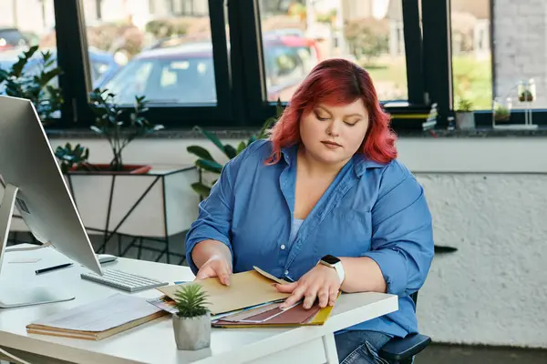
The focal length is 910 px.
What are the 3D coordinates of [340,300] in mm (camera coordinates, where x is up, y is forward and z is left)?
(-254, 1942, -143)

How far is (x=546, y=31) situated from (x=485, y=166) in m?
0.60

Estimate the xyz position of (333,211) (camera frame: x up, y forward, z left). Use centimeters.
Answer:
(-7, 228, -15)

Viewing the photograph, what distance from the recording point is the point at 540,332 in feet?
12.4

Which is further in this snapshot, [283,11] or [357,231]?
[283,11]

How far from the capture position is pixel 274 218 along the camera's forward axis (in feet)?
7.71

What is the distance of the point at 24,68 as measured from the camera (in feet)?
15.3

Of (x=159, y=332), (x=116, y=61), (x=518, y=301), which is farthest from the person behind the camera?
(x=116, y=61)

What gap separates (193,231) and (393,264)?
22.6 inches

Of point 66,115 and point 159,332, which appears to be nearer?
point 159,332

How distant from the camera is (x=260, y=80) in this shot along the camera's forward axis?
4297mm

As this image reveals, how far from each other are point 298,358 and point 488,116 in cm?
238

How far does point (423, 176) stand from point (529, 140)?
1.52 ft

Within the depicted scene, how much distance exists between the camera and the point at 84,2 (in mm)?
4609

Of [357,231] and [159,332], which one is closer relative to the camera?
[159,332]

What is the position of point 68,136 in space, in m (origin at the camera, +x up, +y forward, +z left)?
(0.23, 4.54, 1.02)

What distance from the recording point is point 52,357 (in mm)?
1778

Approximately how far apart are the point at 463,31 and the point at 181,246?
166cm

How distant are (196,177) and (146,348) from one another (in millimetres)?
2492

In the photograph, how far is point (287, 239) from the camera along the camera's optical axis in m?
2.31

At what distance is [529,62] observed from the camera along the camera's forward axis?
12.4ft

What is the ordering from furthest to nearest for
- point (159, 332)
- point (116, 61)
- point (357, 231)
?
point (116, 61) → point (357, 231) → point (159, 332)

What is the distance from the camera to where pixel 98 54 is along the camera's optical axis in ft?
15.2
